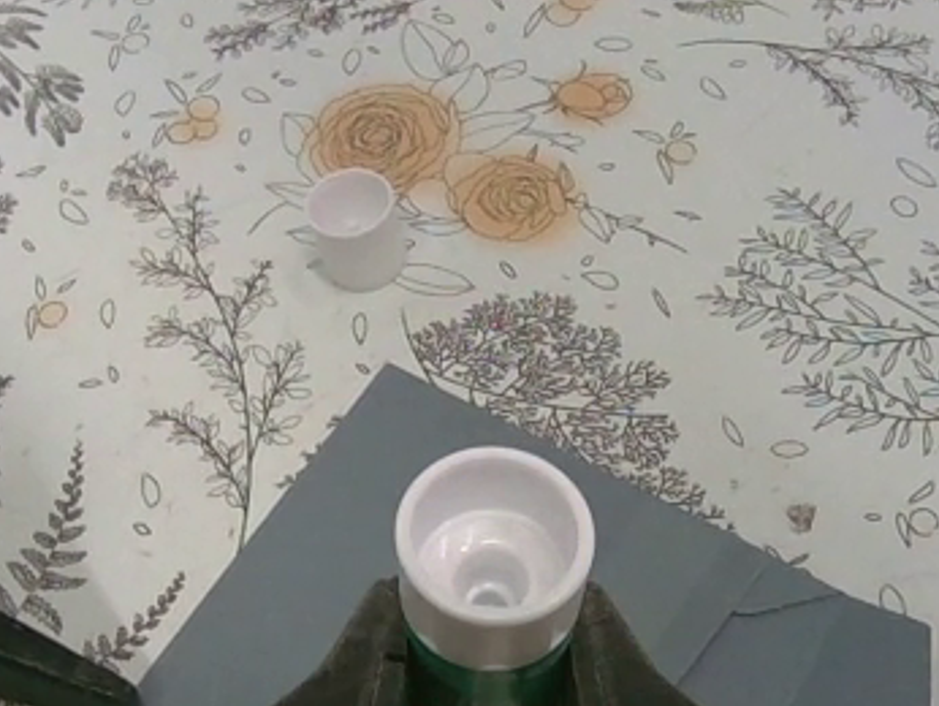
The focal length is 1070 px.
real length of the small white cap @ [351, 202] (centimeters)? I'd put the small white cap @ [351, 202] at 2.7 cm.
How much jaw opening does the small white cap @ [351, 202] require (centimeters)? I'd estimate 1.8 cm.
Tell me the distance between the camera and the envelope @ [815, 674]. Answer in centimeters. It's roughly 20.1 cm from the lens.
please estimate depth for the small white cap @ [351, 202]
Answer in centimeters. About 24.3 cm from the camera.
